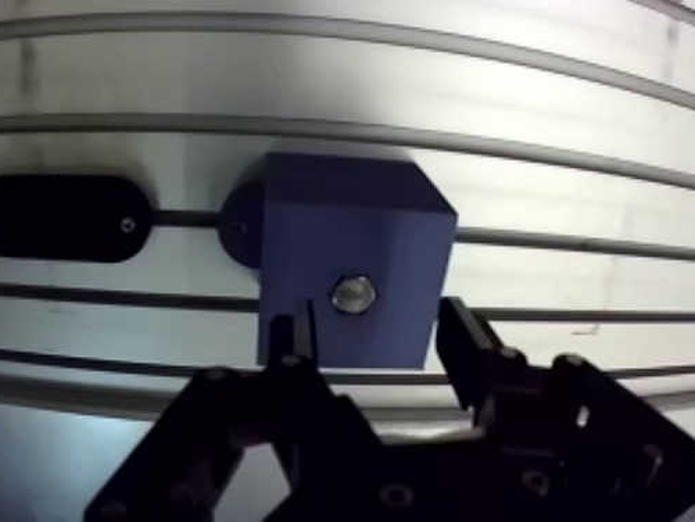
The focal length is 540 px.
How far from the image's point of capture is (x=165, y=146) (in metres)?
0.245

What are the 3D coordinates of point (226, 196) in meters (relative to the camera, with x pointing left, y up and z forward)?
(0.060, 0.032, 0.261)

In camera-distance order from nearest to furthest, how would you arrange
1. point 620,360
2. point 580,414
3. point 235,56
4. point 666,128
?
point 580,414 < point 235,56 < point 666,128 < point 620,360

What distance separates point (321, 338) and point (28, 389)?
21.8 cm

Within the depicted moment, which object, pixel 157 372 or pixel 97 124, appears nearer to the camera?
pixel 97 124

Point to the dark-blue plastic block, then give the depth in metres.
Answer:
[351, 236], 0.202 metres

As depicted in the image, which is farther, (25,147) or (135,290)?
(135,290)

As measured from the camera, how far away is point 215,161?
25.2 cm

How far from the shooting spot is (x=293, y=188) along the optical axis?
0.208m

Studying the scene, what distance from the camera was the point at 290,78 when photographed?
23.8cm

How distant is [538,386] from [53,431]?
0.311 metres

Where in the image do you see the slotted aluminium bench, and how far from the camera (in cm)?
(558, 167), 27.5 cm

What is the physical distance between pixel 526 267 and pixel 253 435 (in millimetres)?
221

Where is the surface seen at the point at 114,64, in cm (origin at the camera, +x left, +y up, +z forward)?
(10.8, 9.4, 22.2)

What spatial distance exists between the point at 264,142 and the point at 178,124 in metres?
0.044

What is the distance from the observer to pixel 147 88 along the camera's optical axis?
0.755 ft

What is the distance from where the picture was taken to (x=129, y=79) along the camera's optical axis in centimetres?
22.7

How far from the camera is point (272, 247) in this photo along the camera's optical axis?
0.652ft

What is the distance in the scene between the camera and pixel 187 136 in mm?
244
